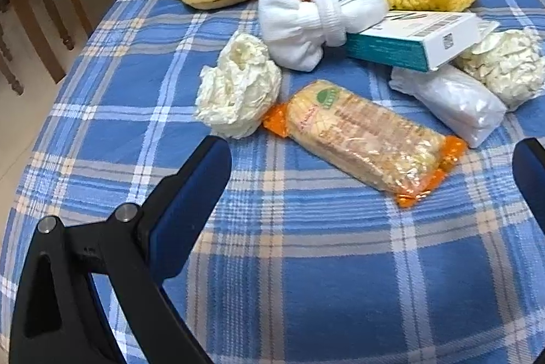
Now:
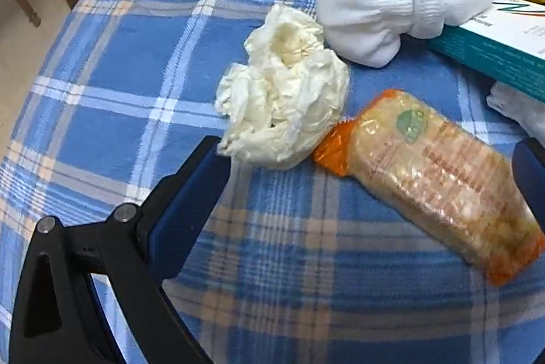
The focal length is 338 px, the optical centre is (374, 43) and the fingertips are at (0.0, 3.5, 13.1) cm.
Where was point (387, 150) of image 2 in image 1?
[310, 113]
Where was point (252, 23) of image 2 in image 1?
[220, 52]
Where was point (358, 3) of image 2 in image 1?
[285, 23]
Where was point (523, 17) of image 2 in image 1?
[407, 20]
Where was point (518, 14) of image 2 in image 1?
[405, 19]
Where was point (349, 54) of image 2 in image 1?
[286, 63]
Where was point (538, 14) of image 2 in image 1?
[419, 16]
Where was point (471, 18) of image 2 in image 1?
[369, 27]
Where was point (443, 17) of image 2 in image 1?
[343, 27]
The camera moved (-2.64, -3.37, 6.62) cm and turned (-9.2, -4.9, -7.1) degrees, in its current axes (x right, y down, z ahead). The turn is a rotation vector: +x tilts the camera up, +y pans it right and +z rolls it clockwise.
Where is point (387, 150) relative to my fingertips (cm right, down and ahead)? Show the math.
In image 1: (310, 113)
Lens distortion: small
Corrected for the turn = (310, 113) rotated by (9.2, 4.9, 7.1) degrees = (336, 51)
Parallax in y = 51 - 150 = -99 px
Pixels from centre = 51 - 43 = 8 px
Depth = (focal length * move down - pixels from centre * move ahead) / parallax = (338 * (-3.37) - 8 * 6.62) / (-99) = (-1139.06 - 52.96) / (-99) = -1192.02 / (-99) = 12.0 cm
Right of the camera = (x - centre x) * depth / focal length = (387 - 374) * 12.0 / 338 = 0.5 cm
Down from the camera = (y - centre y) * depth / focal length = (150 - 43) * 12.0 / 338 = 3.8 cm
Offset = (right, down, depth) - fingertips = (0.5, 3.8, 12.0) - (0.0, 3.5, 13.1) = (0.5, 0.3, -1.1) cm
Would closing now pinch that exact spot? yes
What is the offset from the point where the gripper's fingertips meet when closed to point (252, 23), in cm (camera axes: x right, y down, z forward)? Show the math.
In image 1: (220, 52)
Lens distortion: large, but it mostly cancels out here
Corrected for the turn = (220, 52) rotated by (9.2, 4.9, 7.1) degrees = (255, -19)
Parallax in y = -19 - 23 = -42 px
Pixels from centre = -19 - 43 = -62 px
Depth = (focal length * move down - pixels from centre * move ahead) / parallax = (338 * (-3.37) - (-62) * 6.62) / (-42) = (-1139.06 - (-410.44)) / (-42) = -728.62 / (-42) = 17.3 cm
Right of the camera: about -6.6 cm
Down from the camera: about -1.0 cm
Offset = (right, down, depth) - fingertips = (-6.6, -1.0, 17.3) - (0.0, 3.5, 13.1) = (-6.6, -4.5, 4.2) cm
Would closing now pinch that exact spot? no
